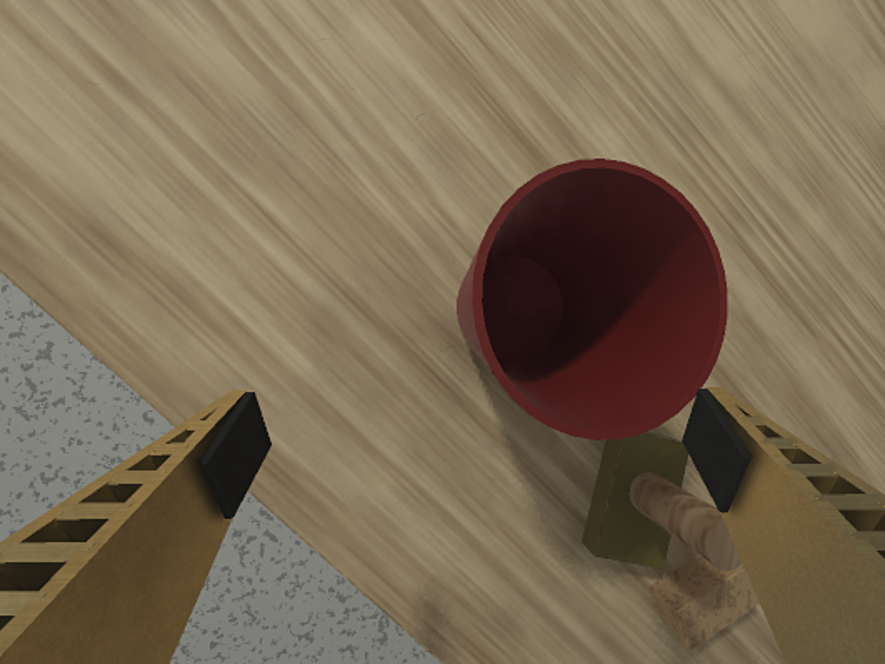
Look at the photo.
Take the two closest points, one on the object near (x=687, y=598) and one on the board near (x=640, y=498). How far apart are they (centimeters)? 1.6 cm.
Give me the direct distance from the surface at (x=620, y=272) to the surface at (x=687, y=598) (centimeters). 18.5 cm.
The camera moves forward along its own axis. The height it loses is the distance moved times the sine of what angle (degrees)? 82 deg.
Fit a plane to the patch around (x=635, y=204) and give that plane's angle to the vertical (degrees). 8 deg.
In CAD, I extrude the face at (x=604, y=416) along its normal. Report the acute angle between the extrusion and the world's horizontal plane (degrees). 7 deg.
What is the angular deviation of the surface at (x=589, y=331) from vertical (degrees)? 8 deg.
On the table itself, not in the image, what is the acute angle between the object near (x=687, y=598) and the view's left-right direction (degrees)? 22 deg.
